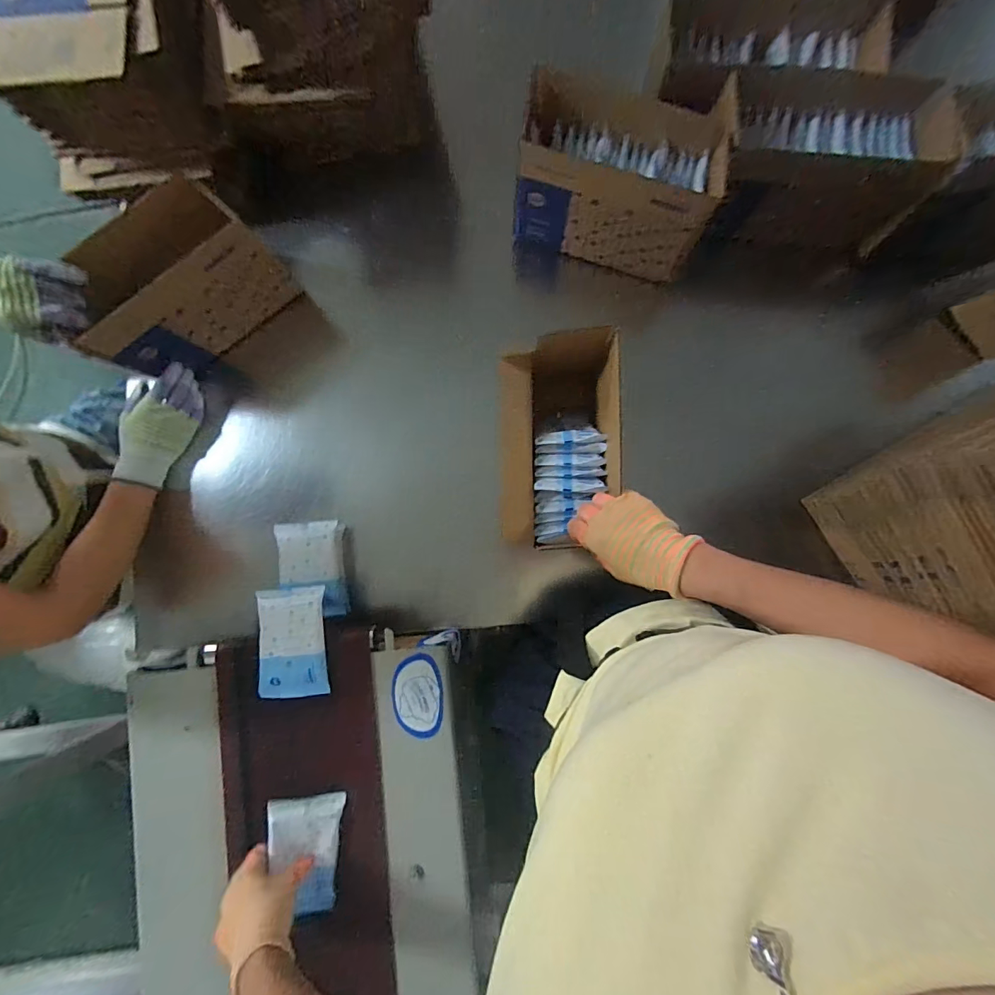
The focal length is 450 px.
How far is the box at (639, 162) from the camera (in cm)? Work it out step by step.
Opposite edges: (517, 174), (729, 174)
Physical size ≈ 27.7 cm
Size in pixels = 729 - 517 = 212 px
Distance from the camera = focal length * physical size / size in pixels = 450 * 27.7 / 212 = 58.8 cm
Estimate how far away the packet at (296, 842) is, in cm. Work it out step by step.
Opposite edges: (306, 797), (306, 916)
Physical size ≈ 14.1 cm
Size in pixels = 916 - 797 = 119 px
Distance from the camera = focal length * physical size / size in pixels = 450 * 14.1 / 119 = 53.3 cm
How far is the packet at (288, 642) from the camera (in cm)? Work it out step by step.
Opposite edges: (288, 589), (294, 699)
Physical size ≈ 14.0 cm
Size in pixels = sqrt((294 - 288)^2 + (699 - 589)^2) = 110 px
Distance from the camera = focal length * physical size / size in pixels = 450 * 14.0 / 110 = 57.3 cm
